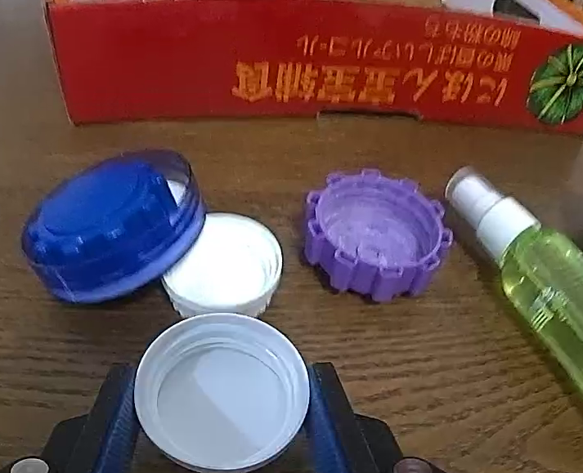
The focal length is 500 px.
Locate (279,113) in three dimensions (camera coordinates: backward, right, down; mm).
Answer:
(-258, -6, -64)

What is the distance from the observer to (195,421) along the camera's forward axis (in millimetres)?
103

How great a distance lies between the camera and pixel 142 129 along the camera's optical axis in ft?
0.798

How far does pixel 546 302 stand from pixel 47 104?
0.268 metres

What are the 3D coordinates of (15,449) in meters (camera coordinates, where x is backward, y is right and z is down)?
(-0.123, -0.080, 0.064)

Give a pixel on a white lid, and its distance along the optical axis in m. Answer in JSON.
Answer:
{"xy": [221, 394], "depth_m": 0.108}

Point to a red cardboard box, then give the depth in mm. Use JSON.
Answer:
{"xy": [322, 71], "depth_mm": 241}

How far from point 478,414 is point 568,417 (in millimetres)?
38

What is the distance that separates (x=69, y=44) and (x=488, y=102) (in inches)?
8.86

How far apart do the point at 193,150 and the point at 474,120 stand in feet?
0.533

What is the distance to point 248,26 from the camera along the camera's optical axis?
0.709 feet

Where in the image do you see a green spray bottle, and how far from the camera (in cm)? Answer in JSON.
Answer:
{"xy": [567, 308], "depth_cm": 15.6}

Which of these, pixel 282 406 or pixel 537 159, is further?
pixel 537 159

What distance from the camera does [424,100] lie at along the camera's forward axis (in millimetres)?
263

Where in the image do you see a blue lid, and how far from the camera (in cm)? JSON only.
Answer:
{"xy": [114, 226], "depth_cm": 15.0}

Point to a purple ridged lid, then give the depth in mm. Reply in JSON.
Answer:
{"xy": [379, 234], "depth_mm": 185}

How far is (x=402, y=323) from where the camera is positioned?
0.174m

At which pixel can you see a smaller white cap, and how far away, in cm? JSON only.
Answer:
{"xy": [224, 275], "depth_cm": 16.1}

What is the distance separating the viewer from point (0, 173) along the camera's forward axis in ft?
0.694

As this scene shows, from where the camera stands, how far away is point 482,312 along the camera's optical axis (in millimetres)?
181

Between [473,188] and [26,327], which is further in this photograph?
[473,188]

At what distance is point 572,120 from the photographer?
0.284 metres
